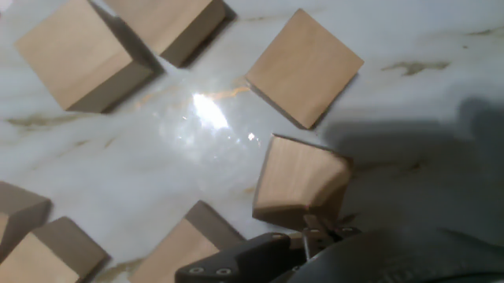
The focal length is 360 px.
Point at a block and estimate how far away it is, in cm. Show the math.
Location: (305, 67)
Opposite edges: (274, 105), (332, 35)
Size in the image = √((332 − 274)² + (105 − 35)²) = 91 px
Actual size ≈ 6.2 cm
Depth = focal length × actual size / size in the image = 360 × 6.2 / 91 = 24.5 cm
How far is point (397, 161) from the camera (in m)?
0.305
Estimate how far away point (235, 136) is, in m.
0.305
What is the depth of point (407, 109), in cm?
30.2
